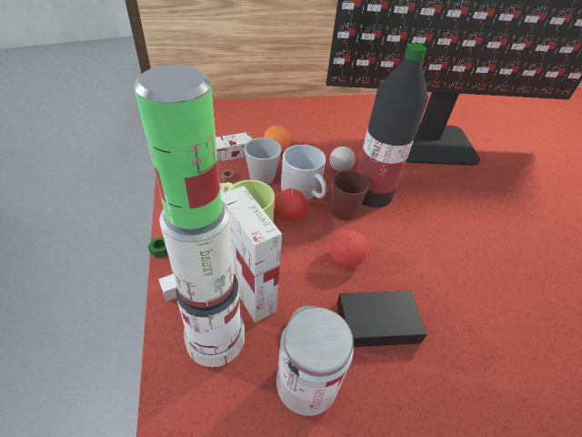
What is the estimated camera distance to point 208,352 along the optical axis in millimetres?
490

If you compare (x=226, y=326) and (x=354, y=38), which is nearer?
(x=226, y=326)

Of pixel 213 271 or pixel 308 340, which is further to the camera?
pixel 308 340

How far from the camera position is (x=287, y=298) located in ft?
1.993

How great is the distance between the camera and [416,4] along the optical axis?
71.7cm

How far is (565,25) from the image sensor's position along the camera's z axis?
0.752 metres

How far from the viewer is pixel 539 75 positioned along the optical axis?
0.825 meters

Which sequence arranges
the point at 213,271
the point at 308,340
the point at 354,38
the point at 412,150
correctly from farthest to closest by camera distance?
the point at 412,150 → the point at 354,38 → the point at 308,340 → the point at 213,271

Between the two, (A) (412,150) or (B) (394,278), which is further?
(A) (412,150)

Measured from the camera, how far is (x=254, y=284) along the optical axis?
1.646ft

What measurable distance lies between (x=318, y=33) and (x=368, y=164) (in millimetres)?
467

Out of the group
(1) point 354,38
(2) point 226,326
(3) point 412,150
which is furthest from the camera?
(3) point 412,150

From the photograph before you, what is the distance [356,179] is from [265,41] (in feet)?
1.598

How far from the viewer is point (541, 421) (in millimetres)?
500

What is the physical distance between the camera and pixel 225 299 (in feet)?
1.418

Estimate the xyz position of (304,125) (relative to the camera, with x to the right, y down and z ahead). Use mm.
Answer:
(35, -247, 980)

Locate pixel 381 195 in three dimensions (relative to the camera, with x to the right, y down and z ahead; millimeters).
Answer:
(184, -47, 750)

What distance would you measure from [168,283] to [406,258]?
0.420 metres

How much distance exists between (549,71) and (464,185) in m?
0.307

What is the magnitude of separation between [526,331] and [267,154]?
0.579 meters

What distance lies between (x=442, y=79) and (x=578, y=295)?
50.9 cm

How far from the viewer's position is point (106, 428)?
3.800 ft

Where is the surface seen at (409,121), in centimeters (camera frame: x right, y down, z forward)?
(20.3, -16.5, 63.1)
